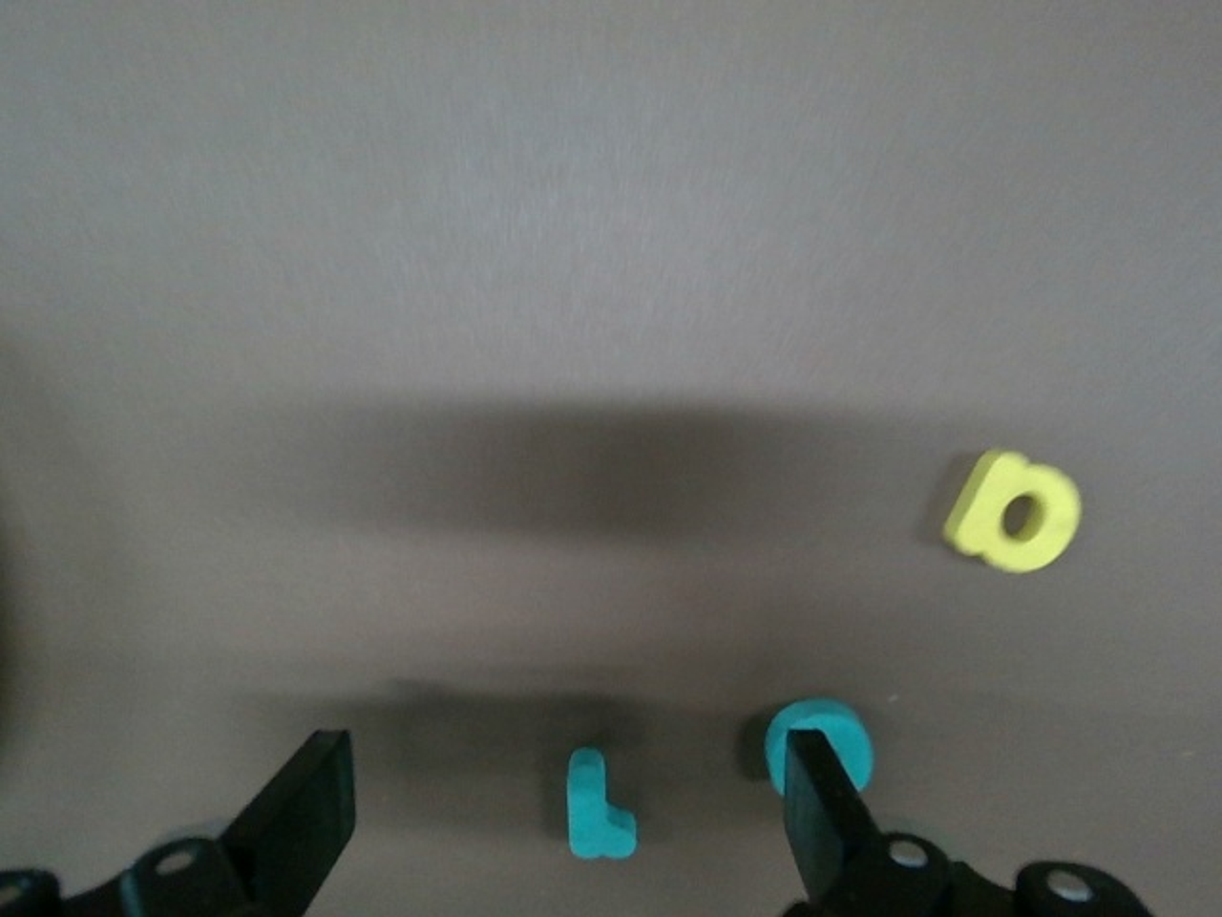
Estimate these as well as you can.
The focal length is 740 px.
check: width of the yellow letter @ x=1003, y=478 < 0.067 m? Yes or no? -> Yes
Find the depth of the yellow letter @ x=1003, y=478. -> Approximately 6.6 in
